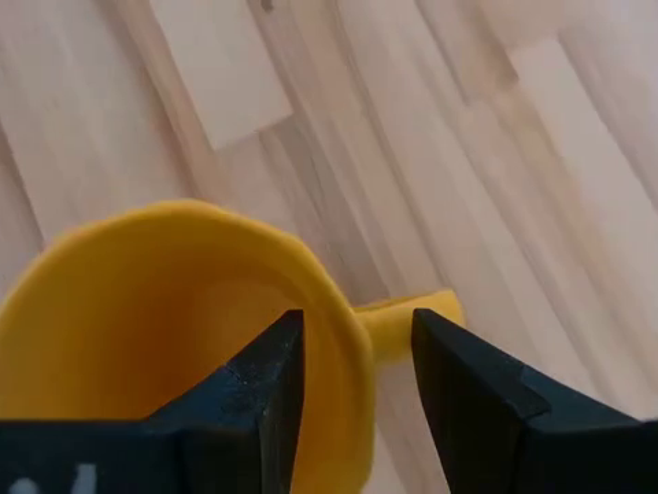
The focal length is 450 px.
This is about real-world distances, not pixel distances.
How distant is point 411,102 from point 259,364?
6.27 inches

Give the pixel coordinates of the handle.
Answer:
[407, 314]

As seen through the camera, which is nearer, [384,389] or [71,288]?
[71,288]

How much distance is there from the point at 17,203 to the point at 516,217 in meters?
0.234

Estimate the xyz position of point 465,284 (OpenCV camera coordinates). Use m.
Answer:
(0.058, 0.016, 0.190)

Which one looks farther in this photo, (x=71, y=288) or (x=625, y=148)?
(x=625, y=148)

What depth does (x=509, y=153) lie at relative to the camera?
0.637 ft

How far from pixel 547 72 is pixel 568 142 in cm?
3.3

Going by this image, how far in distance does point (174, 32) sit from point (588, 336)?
0.764ft

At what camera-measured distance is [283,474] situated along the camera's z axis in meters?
0.078

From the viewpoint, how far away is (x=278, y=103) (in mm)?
207

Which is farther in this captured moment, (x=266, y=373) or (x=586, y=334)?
(x=586, y=334)

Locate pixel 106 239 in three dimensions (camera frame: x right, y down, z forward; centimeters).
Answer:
(-5.8, -0.2, 11.4)

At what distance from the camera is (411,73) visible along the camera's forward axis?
0.663 ft

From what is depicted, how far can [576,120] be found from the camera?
193mm

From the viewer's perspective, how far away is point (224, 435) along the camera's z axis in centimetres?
4.5

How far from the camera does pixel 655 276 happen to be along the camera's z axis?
183mm

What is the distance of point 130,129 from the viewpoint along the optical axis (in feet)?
0.699
